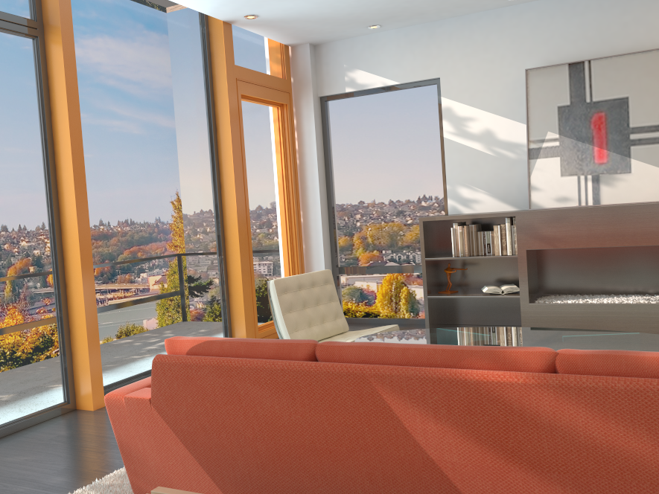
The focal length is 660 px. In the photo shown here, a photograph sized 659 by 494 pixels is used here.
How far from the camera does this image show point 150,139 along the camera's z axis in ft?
18.1

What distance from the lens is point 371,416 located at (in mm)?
2070

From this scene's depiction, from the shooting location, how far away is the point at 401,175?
23.4 ft

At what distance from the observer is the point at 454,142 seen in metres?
6.77

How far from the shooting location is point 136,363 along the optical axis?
5288 mm

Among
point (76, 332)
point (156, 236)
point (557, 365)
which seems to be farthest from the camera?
point (156, 236)

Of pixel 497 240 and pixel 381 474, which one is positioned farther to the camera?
pixel 497 240

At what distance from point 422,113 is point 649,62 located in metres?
2.17

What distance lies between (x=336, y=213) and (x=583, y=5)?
10.6 ft

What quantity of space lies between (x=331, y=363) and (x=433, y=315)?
4.46m

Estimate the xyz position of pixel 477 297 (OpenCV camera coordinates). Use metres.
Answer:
(1.36, 0.46, 6.10)

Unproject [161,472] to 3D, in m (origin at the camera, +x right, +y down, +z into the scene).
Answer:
(-0.65, 0.88, 2.56)

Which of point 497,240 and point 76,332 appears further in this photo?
point 497,240

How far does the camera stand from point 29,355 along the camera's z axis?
173 inches

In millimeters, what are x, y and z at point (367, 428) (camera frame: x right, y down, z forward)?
(119, 570, 2086)

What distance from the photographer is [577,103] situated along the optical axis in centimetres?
604

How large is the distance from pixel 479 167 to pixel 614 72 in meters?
1.48

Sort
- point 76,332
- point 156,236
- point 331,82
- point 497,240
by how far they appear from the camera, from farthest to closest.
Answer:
point 331,82, point 497,240, point 156,236, point 76,332

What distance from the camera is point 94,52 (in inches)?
197

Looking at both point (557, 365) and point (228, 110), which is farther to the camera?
point (228, 110)

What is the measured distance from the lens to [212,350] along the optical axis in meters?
2.39

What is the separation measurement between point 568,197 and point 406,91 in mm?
2076

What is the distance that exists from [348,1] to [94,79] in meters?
2.35
